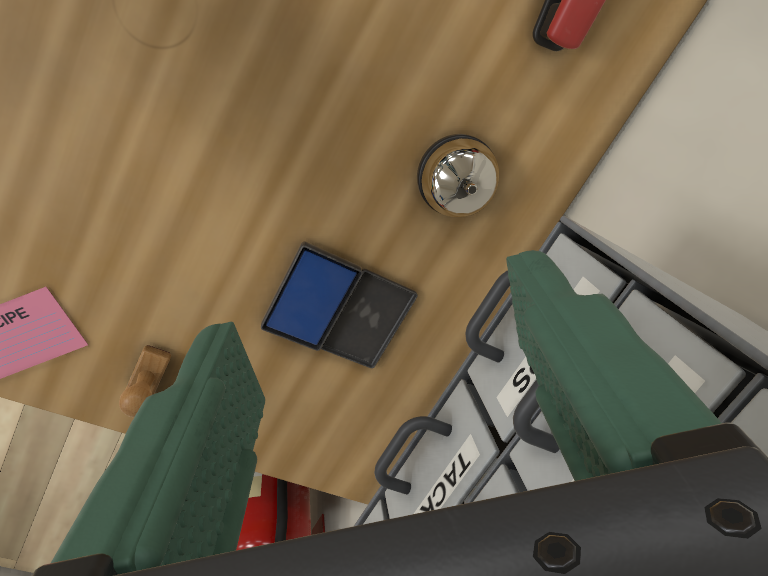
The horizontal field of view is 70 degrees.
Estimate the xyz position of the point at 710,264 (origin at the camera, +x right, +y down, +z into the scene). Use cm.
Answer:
(25.0, -1.8, 41.9)

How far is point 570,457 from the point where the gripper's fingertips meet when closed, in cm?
6.2

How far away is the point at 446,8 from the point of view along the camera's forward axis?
507 mm

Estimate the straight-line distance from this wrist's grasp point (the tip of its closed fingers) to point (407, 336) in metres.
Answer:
0.501

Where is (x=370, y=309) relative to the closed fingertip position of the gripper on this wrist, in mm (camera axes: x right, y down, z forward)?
(-14, 12, 472)

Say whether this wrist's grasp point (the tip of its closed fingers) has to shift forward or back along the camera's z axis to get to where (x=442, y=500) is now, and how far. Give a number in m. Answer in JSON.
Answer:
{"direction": "forward", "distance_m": 0.168}

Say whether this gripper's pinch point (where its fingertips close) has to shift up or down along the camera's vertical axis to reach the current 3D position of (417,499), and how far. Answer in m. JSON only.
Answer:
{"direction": "down", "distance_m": 0.122}

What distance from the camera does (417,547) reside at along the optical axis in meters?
0.061

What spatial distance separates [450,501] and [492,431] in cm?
7.6

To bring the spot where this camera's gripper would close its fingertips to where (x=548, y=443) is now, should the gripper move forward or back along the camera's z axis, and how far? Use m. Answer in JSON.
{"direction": "forward", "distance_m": 0.099}

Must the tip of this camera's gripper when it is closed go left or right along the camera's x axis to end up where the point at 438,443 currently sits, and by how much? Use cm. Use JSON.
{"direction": "right", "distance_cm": 3.6}

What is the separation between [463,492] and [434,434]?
5.7 cm

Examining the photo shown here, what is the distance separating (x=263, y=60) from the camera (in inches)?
19.79

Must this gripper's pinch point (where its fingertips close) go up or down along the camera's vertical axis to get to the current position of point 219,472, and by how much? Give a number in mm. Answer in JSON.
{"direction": "down", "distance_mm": 28}

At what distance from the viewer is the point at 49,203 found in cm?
52.8

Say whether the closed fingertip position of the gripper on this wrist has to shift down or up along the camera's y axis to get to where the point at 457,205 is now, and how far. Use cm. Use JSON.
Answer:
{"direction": "up", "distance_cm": 9.4}

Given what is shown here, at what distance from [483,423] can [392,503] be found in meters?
0.103

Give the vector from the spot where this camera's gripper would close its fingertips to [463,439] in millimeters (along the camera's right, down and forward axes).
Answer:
(49, 79, 174)

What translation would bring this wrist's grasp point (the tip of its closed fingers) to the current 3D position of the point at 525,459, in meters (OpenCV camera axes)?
(0.072, 0.073, 0.119)

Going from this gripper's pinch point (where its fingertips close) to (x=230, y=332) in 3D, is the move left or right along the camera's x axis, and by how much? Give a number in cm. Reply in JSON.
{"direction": "left", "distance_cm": 3.9}
